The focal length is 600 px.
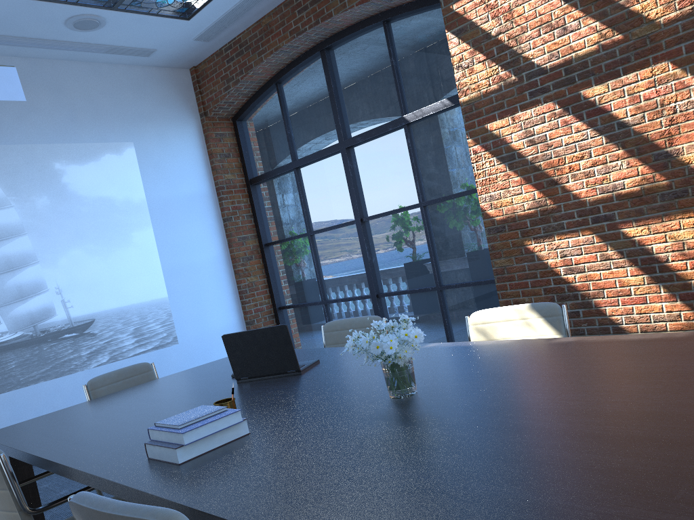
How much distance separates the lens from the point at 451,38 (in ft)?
15.6

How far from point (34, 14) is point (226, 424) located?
16.0 feet

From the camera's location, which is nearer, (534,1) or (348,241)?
(534,1)

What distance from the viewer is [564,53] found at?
4.16 meters

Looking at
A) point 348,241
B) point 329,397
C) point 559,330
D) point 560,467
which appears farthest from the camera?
point 348,241

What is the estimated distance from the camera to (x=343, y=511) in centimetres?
136

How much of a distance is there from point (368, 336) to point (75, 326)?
16.0 feet

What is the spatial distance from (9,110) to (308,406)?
207 inches

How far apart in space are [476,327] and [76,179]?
4.88 meters

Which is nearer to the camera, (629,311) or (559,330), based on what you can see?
(559,330)

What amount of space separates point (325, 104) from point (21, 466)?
4.67 meters

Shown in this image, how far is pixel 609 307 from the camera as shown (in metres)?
4.27

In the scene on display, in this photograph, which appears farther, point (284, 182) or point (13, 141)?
point (284, 182)

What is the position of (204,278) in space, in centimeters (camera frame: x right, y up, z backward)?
(-172, 6, -725)

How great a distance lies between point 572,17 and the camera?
13.4 ft

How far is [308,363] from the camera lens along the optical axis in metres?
3.31

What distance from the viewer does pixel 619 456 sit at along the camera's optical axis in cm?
134

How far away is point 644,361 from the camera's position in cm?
205

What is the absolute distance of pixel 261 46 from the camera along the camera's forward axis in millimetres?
6437

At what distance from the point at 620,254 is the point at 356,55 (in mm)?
3410

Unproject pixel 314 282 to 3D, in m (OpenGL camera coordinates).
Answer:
(-0.39, 0.02, -7.23)

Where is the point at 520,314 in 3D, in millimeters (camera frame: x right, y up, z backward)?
(917, -161, -3169)

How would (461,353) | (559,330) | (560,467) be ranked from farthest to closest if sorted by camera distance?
(559,330) > (461,353) > (560,467)
